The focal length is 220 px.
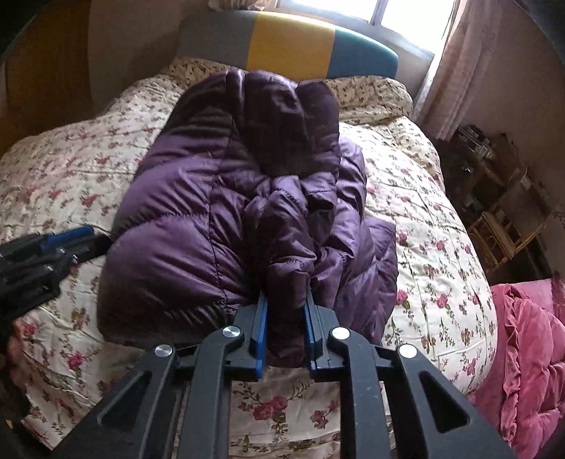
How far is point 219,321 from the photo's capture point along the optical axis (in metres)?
0.10

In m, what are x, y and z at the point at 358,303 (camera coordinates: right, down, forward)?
(0.061, 0.059, 0.163)

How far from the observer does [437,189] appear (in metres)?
0.45

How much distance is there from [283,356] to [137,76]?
1558 mm

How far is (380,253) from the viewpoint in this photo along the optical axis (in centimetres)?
21.7

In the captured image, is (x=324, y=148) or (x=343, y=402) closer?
(x=343, y=402)

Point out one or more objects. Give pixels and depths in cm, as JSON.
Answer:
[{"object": "purple puffer jacket", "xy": [210, 220], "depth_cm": 13.2}]

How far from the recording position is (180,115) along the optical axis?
0.622 feet

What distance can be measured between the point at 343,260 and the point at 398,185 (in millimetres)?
357

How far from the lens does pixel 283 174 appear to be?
163mm

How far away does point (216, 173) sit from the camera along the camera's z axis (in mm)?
155

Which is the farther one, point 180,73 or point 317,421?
point 180,73

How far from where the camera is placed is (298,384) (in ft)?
0.53

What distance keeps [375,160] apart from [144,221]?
0.47 metres

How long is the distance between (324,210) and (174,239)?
9.2 cm

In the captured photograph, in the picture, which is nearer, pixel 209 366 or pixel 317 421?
pixel 209 366

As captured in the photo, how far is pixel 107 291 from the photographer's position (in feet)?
0.33

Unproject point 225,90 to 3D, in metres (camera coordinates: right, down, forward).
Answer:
(-0.057, -0.139, 0.183)
